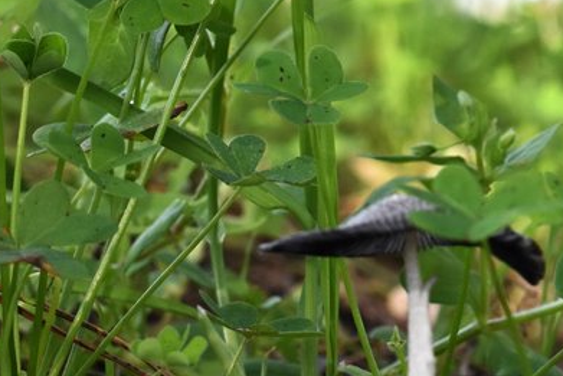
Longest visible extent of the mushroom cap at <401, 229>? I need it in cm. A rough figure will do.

approx. 6cm

